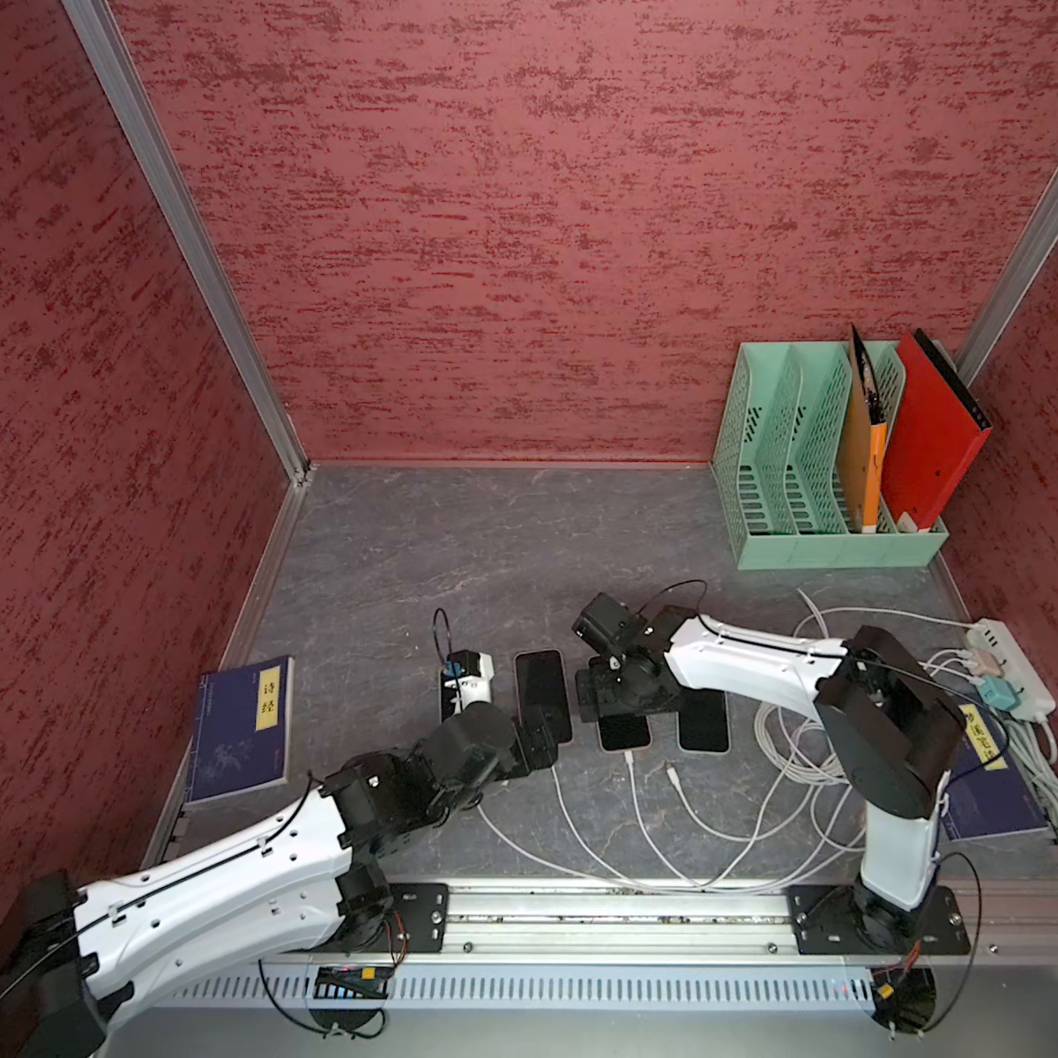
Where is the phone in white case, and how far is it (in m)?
(697, 733), 0.909 m
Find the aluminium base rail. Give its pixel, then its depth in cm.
(517, 942), 74.8 cm
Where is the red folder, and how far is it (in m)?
(921, 472), 0.950 m
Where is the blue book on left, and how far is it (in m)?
(242, 725), 0.887 m
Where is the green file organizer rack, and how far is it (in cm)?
(786, 480), 117.5 cm
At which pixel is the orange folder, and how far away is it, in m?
(866, 461), 0.913 m
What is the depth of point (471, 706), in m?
0.608
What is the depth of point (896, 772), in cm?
48.4
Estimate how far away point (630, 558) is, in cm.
110.4
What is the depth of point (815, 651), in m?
0.544
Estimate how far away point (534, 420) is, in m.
1.195
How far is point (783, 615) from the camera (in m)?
1.043
